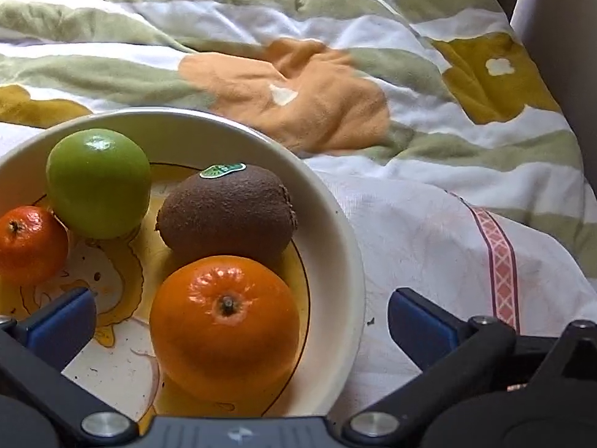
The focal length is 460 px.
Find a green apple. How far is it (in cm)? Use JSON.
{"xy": [97, 173], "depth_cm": 20.2}
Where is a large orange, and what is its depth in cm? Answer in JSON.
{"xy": [223, 316], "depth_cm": 15.8}
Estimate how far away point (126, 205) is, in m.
0.207
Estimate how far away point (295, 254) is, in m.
0.224
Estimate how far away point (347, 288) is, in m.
0.189
